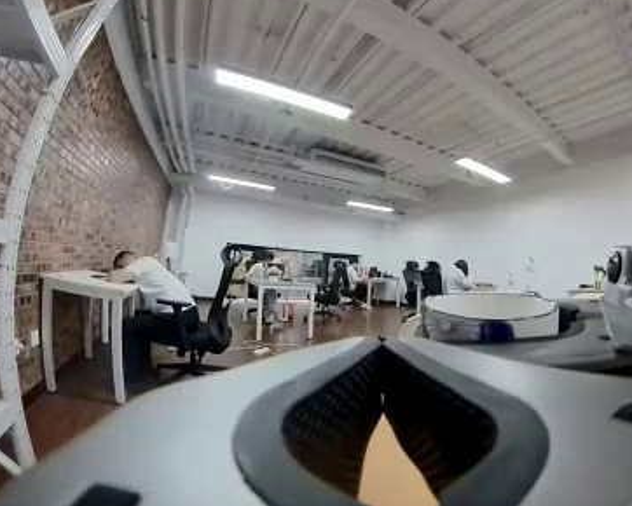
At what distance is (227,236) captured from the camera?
4.366 meters

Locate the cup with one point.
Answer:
(487, 316)

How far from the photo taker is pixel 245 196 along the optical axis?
14.452ft

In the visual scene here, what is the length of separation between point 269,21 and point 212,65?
34.16 inches

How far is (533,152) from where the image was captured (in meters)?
2.964

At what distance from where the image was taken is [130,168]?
2.500 metres

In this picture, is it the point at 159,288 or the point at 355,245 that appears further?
the point at 355,245

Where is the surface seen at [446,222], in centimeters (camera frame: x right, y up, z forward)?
(235.0, 51.3, 436.1)

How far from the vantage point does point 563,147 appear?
2.380m

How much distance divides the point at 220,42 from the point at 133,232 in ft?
7.821

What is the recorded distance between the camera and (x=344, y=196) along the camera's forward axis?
4700 millimetres

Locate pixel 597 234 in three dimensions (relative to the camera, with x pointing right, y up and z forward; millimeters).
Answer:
(3667, 76, 2273)

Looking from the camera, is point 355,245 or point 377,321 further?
point 355,245

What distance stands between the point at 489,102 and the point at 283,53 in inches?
77.47

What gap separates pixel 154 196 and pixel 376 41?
3.612m

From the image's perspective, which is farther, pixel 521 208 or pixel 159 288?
pixel 521 208

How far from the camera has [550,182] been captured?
2.823 m

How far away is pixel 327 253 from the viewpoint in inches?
192.72
